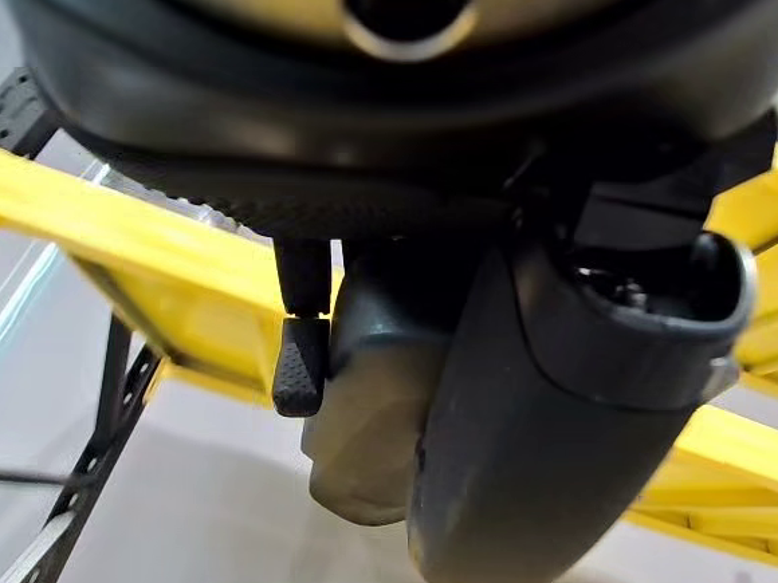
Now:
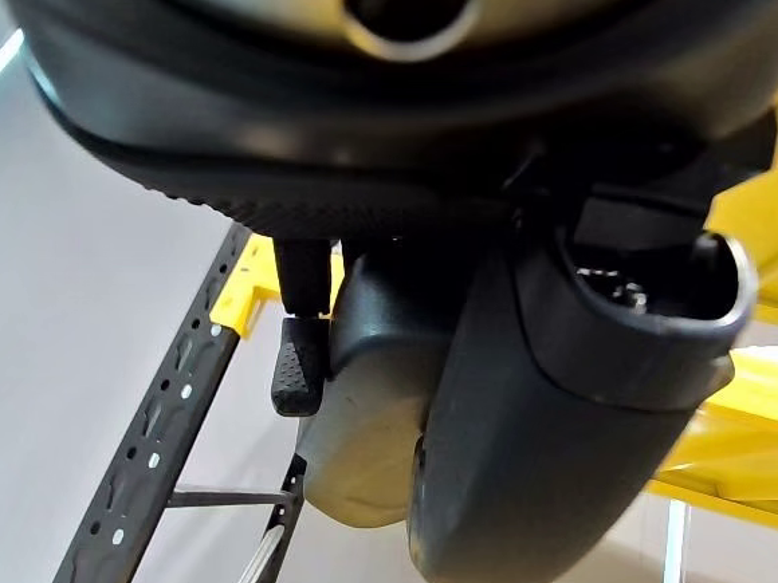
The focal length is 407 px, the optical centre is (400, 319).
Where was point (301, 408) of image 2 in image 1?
on the gripper
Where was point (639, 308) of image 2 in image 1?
on the gripper
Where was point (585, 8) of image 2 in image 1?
on the gripper
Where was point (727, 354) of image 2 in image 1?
on the gripper
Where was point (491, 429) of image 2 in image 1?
on the gripper
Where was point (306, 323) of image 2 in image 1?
on the gripper
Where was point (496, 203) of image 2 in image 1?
on the gripper
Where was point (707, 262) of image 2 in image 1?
on the gripper
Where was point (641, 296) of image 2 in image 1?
on the gripper
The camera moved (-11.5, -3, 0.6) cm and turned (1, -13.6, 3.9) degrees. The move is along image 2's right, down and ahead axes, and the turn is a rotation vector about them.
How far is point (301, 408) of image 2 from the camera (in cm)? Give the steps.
Match in image 1: it moves with the camera, so can't triangulate
Estimated depth: about 11.6 cm
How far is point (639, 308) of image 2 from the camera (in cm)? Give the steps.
Match in image 1: it moves with the camera, so can't triangulate
Estimated depth: about 5.6 cm
